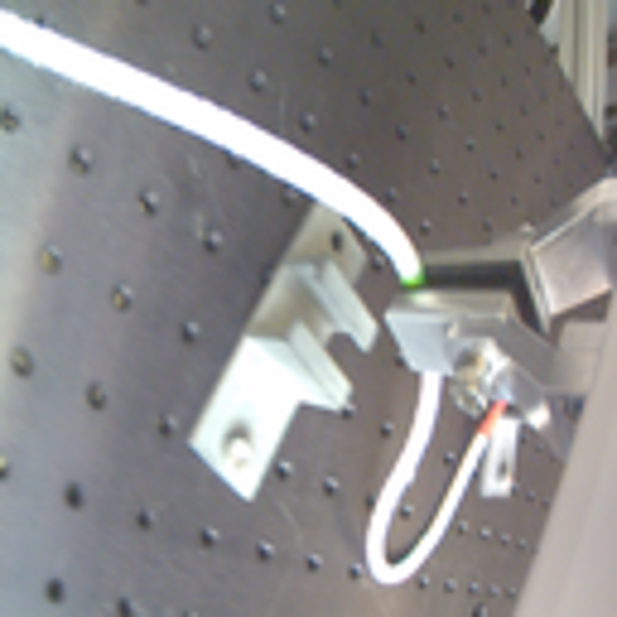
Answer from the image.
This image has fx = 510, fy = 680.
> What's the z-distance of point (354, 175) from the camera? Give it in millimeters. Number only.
217
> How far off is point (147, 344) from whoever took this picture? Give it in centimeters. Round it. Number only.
16
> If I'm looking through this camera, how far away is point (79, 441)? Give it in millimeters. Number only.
148
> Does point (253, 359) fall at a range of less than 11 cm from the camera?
nope
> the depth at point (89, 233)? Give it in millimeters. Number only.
151
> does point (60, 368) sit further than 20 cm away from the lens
nope
